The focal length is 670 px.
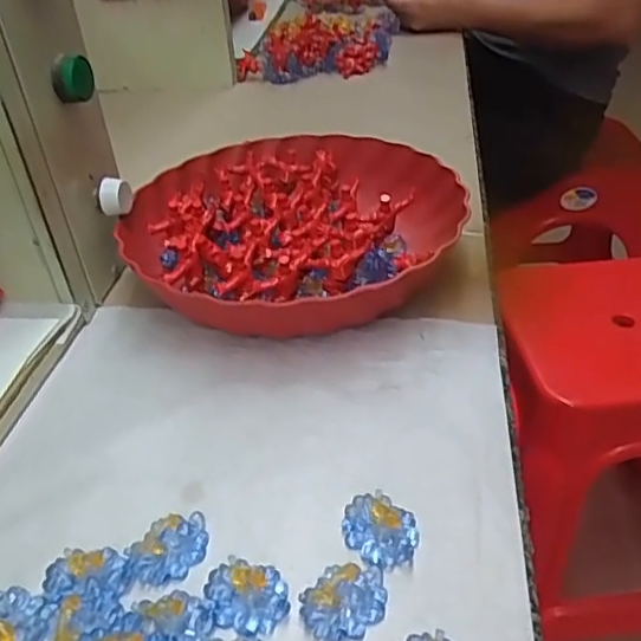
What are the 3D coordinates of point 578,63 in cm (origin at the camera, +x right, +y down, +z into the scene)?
(37.6, -37.4, 96.8)

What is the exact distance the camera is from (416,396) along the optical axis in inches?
14.77

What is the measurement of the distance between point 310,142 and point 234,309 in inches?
8.51

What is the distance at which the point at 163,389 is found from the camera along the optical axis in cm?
38.6

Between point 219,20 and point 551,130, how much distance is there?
616 mm

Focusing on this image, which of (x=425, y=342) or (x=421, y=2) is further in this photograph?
(x=421, y=2)

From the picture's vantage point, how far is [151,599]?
28.5cm

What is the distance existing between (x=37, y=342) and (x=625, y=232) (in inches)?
41.14

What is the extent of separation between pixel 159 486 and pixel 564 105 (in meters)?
0.975

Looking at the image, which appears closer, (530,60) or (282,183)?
(282,183)

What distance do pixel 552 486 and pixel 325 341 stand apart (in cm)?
46.7

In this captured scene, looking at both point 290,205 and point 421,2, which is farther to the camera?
point 421,2

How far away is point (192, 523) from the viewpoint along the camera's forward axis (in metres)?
0.313

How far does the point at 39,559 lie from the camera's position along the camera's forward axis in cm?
30.6

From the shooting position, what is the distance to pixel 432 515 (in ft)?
1.010

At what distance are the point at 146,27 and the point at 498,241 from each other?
71.1 cm

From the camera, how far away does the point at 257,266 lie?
450 mm

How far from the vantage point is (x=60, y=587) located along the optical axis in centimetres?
29.0

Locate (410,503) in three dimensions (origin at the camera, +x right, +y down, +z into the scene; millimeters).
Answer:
(42, 85, 311)

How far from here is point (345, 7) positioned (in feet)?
3.583

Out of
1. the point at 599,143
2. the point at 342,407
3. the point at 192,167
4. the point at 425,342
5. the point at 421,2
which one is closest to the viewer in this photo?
the point at 342,407

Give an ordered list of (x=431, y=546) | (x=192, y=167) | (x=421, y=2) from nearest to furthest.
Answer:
(x=431, y=546)
(x=192, y=167)
(x=421, y=2)

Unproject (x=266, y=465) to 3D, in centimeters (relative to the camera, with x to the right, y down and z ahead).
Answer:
(-2.7, 7.4, 33.9)
